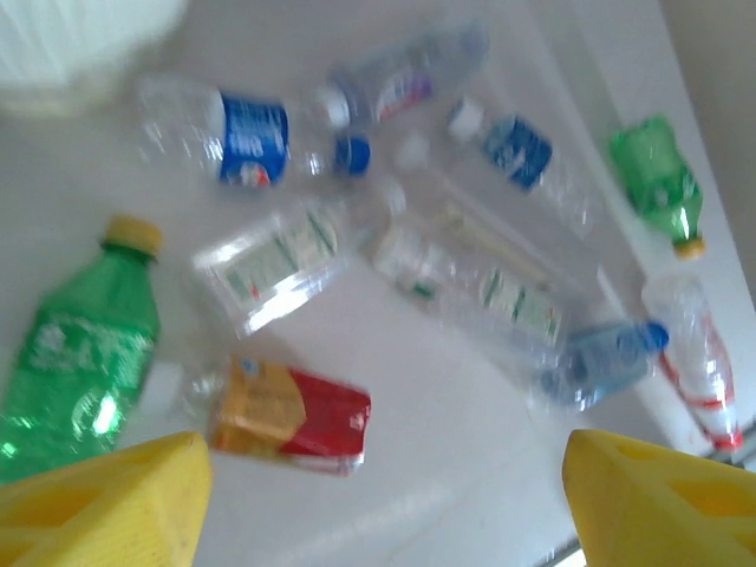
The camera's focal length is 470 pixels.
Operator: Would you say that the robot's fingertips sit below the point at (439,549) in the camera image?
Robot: No.
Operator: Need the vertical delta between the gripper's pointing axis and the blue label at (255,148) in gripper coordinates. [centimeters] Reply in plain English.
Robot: You need 2 cm up.
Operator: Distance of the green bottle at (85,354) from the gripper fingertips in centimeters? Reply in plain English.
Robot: Looks like 20 cm.
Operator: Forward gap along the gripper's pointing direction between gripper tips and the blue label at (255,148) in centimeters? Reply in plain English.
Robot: 23 cm from the fingertips.
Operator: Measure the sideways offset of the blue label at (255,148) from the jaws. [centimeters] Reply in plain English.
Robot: 8 cm left, more or less.
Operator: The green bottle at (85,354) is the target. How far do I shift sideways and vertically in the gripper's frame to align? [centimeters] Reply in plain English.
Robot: The gripper should go 15 cm left and 6 cm down.
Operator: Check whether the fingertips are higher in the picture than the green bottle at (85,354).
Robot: No.
